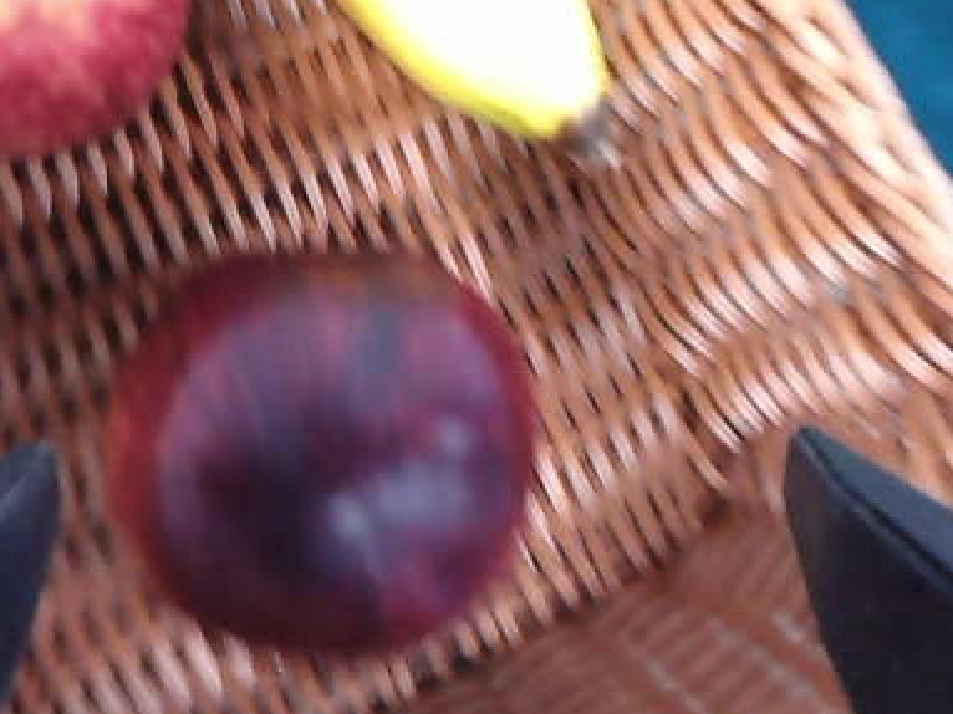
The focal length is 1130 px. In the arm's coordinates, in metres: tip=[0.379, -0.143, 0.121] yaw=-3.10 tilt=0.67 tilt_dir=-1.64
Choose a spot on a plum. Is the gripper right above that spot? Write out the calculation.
Plum: at (322, 446)
Spot straight below the gripper: (420, 480)
Gap right in the image ≈ -0.012 m
Gap up in the image ≈ 0.004 m
Image right, in the arm's axes = (cos(yaw), sin(yaw)) = (cos(-3.10), sin(-3.10)) = (-0.999, -0.042)
Image up, in the arm's axes = (-sin(yaw), cos(yaw)) = (0.042, -0.999)
Move = gap right * image right + gap up * image up = -0.012 * (-0.999, -0.042) + 0.004 * (0.042, -0.999) = (0.012, -0.003) m
New position = tip + move = (0.379, -0.143) + (0.012, -0.003) = (0.391, -0.146) m
Length of the move = sqrt(0.012^2 + (-0.003)^2) = 0.012 m
Lined up (within 0.02 m)? 0.012 < 0.02, so yes
